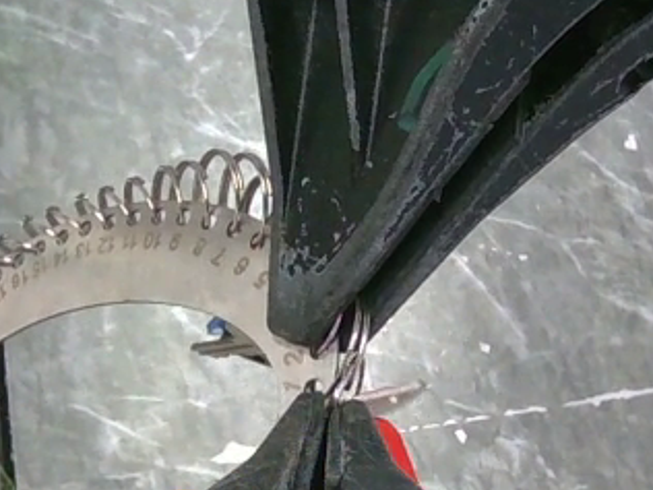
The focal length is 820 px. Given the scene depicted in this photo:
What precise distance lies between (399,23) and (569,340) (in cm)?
42.5

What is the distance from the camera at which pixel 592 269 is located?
553mm

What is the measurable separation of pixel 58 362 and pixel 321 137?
12.97 inches

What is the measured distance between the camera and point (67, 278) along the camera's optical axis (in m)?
0.211

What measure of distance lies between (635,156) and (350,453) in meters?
0.540

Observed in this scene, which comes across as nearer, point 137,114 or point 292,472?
point 292,472

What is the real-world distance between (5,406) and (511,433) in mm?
297

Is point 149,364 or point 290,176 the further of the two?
point 149,364

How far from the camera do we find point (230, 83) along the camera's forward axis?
1.694 feet

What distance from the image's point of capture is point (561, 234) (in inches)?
21.84

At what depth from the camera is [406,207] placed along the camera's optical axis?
140 millimetres

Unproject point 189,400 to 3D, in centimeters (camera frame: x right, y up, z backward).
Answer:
(-7.6, -8.7, -45.2)

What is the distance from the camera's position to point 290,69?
0.160m

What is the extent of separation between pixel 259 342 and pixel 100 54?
36.8 centimetres

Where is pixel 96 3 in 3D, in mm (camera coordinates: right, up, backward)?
(-138, 144, -507)

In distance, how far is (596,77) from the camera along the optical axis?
13.4 cm

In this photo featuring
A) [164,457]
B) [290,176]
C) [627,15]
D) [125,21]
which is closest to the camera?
[627,15]

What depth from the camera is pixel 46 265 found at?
214 mm

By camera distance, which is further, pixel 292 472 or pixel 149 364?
pixel 149 364

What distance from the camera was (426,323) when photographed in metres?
0.507

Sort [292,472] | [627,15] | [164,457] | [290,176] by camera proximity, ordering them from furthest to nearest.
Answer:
[164,457] > [290,176] > [627,15] > [292,472]

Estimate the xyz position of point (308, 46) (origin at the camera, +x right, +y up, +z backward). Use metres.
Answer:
(-0.003, 0.038, -0.160)
